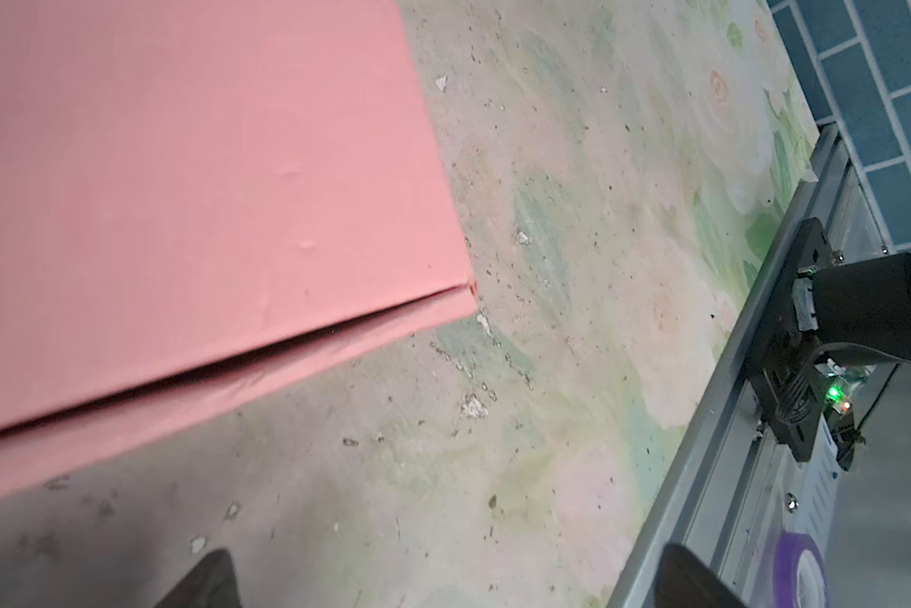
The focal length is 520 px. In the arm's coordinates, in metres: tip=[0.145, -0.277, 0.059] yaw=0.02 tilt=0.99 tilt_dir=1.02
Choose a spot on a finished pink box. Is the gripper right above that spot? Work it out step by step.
Finished pink box: pixel (131, 199)
Where the gripper would land: (305, 538)
Gap right in the picture ≈ -0.055 m
Gap up in the picture ≈ 0.056 m
Picture right, in the arm's axes = (cos(yaw), sin(yaw)) = (cos(0.02), sin(0.02)) = (1.000, 0.020)
Picture up, in the arm's axes = (-sin(yaw), cos(yaw)) = (-0.020, 1.000)
Move = gap right × picture right + gap up × picture up = -0.055 × (1.000, 0.020) + 0.056 × (-0.020, 1.000) = (-0.056, 0.055) m
Target = tip + move = (0.145, -0.277) + (-0.056, 0.055) = (0.089, -0.222) m
Distance to move = √((-0.056)² + 0.055²) = 0.078 m
Lined up (within 0.02 m)? 0.078 ≥ 0.02, so no
